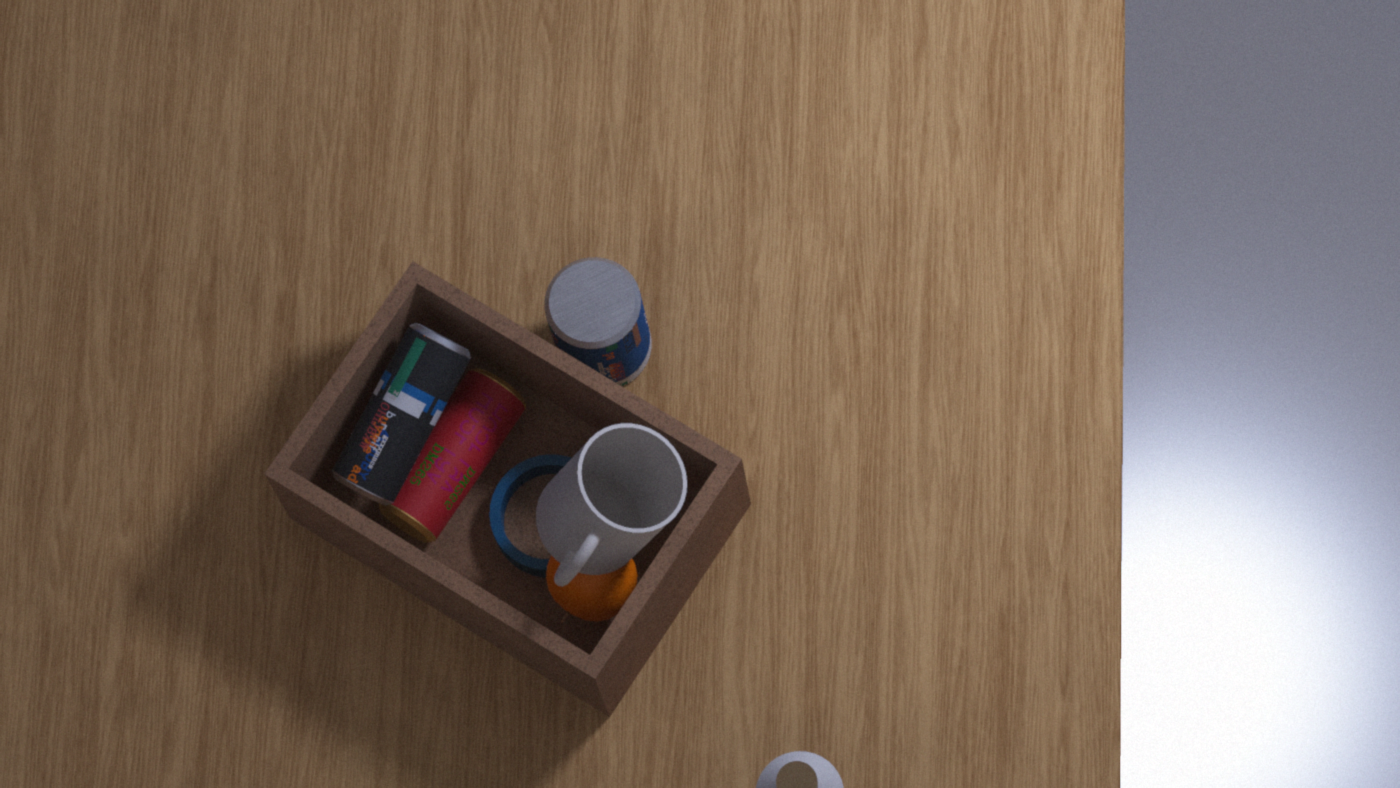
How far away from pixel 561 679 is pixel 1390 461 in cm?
102.1

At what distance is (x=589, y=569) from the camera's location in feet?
10.440

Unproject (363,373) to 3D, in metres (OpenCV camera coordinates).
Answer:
(-0.257, -0.016, 3.243)

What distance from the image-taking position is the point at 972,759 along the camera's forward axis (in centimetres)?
322.1

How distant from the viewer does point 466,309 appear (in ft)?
10.608

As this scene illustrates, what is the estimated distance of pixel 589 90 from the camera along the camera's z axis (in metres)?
3.412

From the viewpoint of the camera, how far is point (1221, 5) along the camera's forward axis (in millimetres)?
4065

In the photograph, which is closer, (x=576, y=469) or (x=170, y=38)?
(x=576, y=469)

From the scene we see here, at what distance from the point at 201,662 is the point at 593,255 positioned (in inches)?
17.51

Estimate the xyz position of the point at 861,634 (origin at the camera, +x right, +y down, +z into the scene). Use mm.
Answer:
(124, 184, 3257)

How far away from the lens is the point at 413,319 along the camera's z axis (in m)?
3.283

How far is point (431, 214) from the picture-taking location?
3.388m

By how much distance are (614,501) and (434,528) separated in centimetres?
14.9

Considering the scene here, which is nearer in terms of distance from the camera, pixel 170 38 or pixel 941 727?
pixel 941 727

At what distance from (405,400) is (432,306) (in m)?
0.096

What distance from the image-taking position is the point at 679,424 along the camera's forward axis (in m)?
3.193

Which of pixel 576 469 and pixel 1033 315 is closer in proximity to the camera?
pixel 576 469

